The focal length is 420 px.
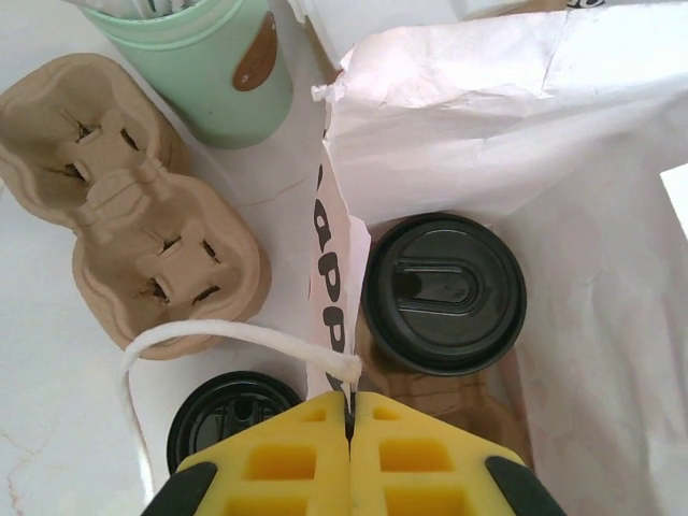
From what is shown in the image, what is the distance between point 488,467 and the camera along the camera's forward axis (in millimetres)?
61

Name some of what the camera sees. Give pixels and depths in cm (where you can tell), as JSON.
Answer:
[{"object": "cardboard cup carrier", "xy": [129, 204], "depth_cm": 26.9}, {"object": "takeout coffee", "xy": [444, 292], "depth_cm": 20.7}, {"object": "white string handle", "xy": [216, 328]}]

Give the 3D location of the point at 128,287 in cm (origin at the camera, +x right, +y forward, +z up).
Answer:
(-14.4, 27.9, -2.0)

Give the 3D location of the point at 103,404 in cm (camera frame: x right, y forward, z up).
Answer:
(-19.5, 33.9, -11.9)

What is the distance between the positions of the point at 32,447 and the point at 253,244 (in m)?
0.26

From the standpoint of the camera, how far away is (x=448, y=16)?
33.2 centimetres

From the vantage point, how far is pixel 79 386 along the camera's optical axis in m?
0.34

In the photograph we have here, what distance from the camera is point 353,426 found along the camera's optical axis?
0.07m

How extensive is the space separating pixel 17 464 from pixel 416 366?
0.34 metres

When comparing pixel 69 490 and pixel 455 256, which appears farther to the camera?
pixel 69 490

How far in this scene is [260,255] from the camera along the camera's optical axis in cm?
27.1

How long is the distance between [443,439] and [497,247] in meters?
0.15

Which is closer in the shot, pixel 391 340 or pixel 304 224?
pixel 391 340

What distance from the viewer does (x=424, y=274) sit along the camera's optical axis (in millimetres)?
210

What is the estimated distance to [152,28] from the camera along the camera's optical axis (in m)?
0.22

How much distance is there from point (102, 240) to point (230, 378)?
12.3 cm

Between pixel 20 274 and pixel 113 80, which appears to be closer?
pixel 113 80

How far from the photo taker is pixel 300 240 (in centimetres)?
35.5
